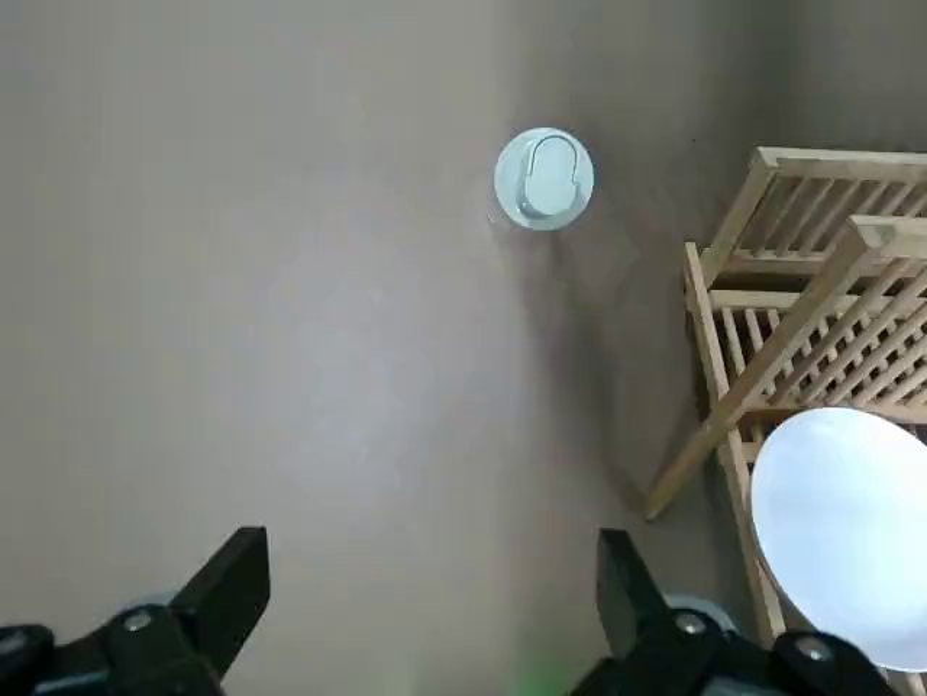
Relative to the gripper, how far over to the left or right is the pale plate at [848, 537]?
29.7 cm to the right
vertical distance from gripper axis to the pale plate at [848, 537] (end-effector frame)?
12.2 cm down
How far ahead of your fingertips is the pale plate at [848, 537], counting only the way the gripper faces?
26.3 cm
